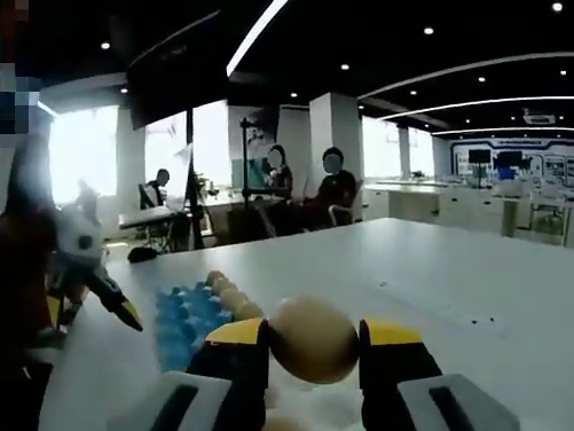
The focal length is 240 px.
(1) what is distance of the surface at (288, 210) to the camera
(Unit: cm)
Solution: 237.6 centimetres
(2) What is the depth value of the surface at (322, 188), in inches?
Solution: 99.4 inches
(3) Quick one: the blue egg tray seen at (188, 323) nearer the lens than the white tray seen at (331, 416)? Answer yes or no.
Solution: no
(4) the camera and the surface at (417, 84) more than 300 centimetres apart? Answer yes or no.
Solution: yes
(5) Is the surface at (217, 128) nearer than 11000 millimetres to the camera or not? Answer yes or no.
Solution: yes
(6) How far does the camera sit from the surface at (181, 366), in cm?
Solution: 20.9 centimetres
